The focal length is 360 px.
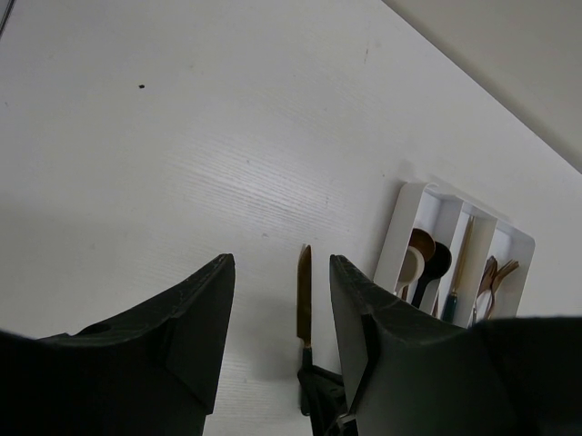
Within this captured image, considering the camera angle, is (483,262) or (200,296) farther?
(483,262)

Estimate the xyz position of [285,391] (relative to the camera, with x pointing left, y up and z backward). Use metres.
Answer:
(0.009, -0.189, -0.397)

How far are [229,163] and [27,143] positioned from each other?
6.23 inches

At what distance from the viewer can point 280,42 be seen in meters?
0.35

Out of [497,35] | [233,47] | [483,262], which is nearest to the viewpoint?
[233,47]

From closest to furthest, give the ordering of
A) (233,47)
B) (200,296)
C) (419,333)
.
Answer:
1. (419,333)
2. (200,296)
3. (233,47)

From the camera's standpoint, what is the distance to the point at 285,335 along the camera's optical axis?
0.39 meters

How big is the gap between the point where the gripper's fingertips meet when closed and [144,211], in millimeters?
204

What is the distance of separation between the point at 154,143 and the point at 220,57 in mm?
101

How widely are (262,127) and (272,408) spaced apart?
0.30m

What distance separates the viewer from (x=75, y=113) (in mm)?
278

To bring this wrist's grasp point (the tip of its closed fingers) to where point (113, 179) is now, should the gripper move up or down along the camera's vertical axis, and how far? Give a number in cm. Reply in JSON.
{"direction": "up", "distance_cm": 5.3}

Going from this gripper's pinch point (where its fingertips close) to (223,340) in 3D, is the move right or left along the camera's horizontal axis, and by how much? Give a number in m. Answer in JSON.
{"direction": "left", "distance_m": 0.020}

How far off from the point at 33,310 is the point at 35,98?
164 mm

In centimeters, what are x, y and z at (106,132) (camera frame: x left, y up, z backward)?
(15.3, 7.5, -28.9)

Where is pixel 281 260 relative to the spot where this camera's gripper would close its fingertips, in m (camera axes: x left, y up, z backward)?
(0.007, -0.023, -0.227)

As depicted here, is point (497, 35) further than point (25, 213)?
Yes

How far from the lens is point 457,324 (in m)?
0.49

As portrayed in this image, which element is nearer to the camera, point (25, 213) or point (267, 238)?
point (25, 213)

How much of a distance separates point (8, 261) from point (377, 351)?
0.31 meters

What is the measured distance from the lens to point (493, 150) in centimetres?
52.2

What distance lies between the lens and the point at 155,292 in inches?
12.60

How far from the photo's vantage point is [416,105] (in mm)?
443

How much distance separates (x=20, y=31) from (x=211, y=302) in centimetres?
28.0

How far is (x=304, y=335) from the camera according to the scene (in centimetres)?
40.0

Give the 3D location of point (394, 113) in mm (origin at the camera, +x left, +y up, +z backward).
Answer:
(-121, 132, -427)

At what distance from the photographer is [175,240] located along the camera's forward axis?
32.3 cm
